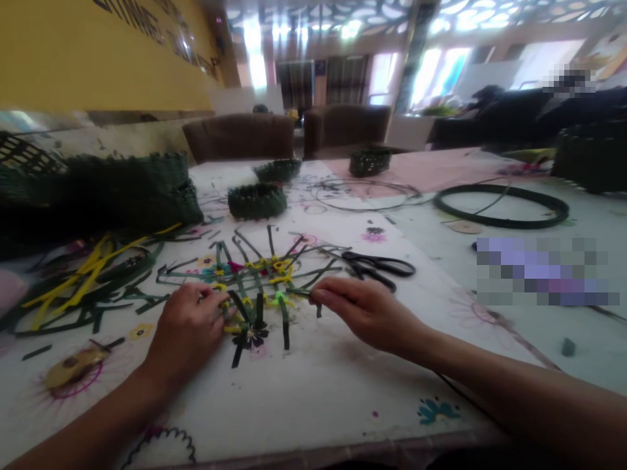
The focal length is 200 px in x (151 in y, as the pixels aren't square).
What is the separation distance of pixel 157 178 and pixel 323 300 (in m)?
0.428

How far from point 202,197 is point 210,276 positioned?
0.514m

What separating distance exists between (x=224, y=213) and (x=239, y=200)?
0.443 ft

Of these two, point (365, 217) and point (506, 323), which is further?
point (365, 217)

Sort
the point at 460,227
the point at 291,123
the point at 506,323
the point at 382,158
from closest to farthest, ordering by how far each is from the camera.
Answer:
1. the point at 506,323
2. the point at 460,227
3. the point at 382,158
4. the point at 291,123

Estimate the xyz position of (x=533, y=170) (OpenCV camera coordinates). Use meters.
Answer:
(0.770, -0.299, 0.819)

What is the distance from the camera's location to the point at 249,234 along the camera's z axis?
489 millimetres

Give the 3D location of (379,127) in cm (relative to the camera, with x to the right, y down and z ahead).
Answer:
(50.4, -112.4, 170.1)

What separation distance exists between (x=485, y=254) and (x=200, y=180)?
1.025m

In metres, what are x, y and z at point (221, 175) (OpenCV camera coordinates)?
(-0.432, -0.373, 0.920)

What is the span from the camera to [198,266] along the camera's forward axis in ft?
1.267

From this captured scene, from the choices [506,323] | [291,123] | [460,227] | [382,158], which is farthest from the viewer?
[291,123]

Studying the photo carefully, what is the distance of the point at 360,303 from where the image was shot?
0.199 metres

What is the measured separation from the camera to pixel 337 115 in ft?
4.863

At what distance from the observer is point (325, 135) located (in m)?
1.516

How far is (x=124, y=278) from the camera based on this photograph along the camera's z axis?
1.134 ft

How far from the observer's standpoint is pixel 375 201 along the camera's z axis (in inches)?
25.35

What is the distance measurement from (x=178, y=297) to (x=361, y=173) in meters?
0.820

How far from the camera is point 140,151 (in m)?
0.992

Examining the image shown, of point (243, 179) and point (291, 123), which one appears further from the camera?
point (291, 123)

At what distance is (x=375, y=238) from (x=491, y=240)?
0.204 m

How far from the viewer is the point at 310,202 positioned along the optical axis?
63.5cm

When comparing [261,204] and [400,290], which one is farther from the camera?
[261,204]
